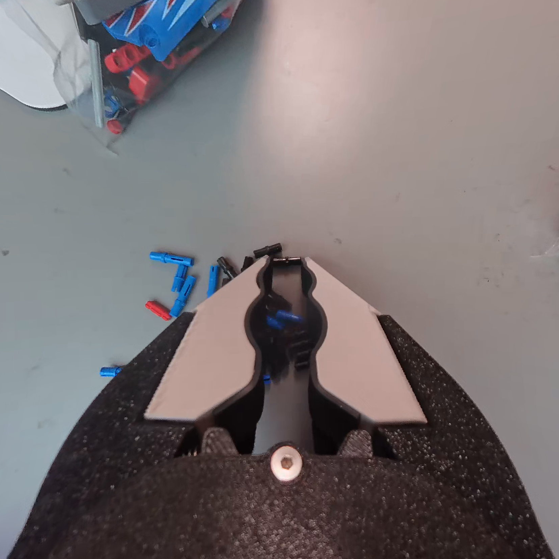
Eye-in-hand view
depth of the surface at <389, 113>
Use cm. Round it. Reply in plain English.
Looking through the camera, the surface at <389, 113> is about 17 centimetres away.
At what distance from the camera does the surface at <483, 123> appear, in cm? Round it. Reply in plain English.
Measured from the camera, the surface at <483, 123> is 16 centimetres away.
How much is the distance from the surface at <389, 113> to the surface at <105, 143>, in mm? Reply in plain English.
A straight line from the surface at <389, 113> to the surface at <105, 143> would be 178 millimetres long.
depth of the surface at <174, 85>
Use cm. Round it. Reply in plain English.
From where the picture was taken, the surface at <174, 85> is about 18 centimetres away.
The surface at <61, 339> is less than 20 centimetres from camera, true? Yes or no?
Yes.
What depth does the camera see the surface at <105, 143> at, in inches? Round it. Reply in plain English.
In camera coordinates, the surface at <105, 143> has a depth of 7 inches.
